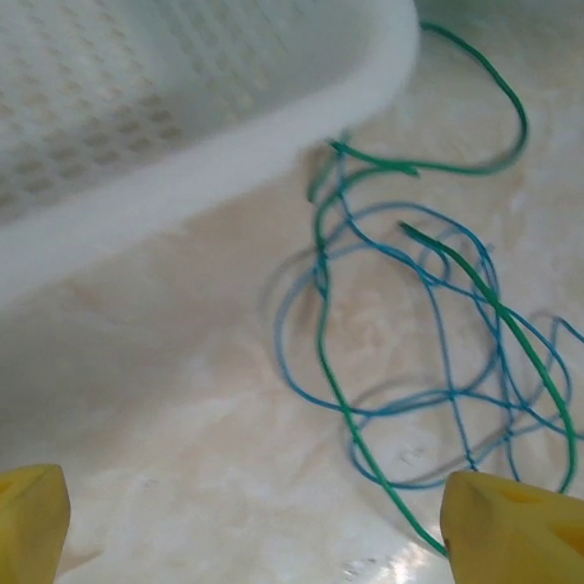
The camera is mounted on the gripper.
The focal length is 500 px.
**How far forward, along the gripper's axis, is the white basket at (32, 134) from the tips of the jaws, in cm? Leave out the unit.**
15.8

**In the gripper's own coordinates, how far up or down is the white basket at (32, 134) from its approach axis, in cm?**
up by 4.6

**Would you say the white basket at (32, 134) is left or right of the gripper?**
left

